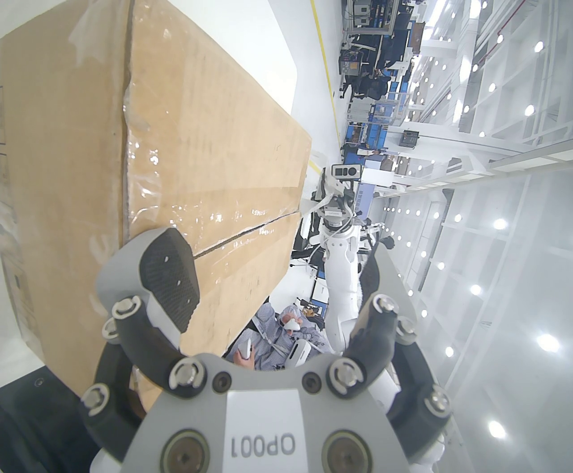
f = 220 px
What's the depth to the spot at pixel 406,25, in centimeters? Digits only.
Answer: 368.2
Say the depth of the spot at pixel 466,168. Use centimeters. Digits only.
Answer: 531.1
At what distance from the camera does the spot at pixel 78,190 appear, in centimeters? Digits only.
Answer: 8.1
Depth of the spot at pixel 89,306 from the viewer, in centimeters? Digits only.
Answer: 9.6
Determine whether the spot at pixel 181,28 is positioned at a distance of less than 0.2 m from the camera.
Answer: yes
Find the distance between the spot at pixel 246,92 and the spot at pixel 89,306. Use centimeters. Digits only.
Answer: 15.0
